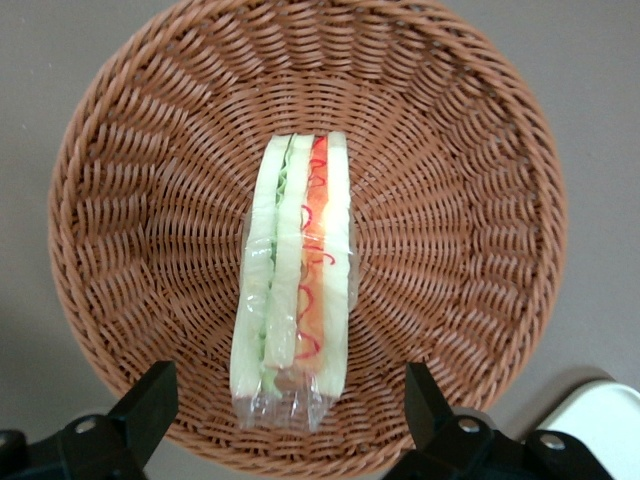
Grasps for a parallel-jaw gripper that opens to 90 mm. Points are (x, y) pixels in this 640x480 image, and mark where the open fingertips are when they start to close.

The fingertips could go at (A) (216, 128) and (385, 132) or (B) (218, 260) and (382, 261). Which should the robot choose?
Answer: B

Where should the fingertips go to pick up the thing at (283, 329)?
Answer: [[219, 267], [381, 270]]

